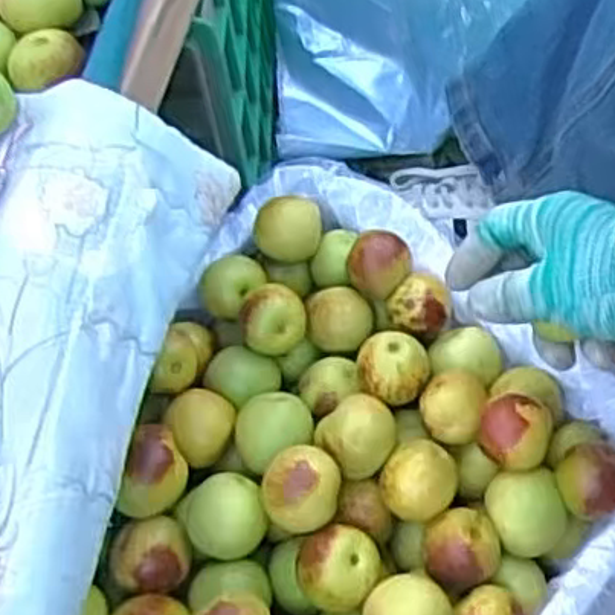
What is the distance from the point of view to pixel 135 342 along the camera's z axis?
0.417 metres

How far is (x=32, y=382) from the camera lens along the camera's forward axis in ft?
1.248

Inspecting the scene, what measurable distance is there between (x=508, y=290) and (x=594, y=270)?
0.044m

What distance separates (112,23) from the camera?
1.457 feet

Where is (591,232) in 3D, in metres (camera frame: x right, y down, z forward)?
(0.120, -0.032, 0.394)

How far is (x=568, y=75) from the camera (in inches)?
22.90

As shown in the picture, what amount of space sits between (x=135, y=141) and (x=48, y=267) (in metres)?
0.070

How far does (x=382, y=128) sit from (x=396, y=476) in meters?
0.450

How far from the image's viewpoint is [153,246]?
0.424 meters

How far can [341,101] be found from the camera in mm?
848

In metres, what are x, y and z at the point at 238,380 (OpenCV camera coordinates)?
(-0.036, 0.038, 0.528)

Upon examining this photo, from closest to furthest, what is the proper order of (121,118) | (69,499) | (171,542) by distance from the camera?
(69,499), (121,118), (171,542)

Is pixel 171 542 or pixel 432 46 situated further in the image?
pixel 432 46

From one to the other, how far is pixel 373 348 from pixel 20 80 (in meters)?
0.216

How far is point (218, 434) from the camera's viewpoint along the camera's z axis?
0.508 meters

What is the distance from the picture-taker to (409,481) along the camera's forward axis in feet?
1.554

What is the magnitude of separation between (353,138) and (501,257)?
40.7cm

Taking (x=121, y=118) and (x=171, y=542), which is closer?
(x=121, y=118)

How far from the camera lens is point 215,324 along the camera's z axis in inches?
21.96

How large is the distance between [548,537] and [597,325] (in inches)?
5.48

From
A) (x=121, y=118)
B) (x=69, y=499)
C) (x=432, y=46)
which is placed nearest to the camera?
(x=69, y=499)

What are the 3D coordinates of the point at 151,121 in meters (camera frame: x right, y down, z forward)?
(-0.070, -0.084, 0.432)
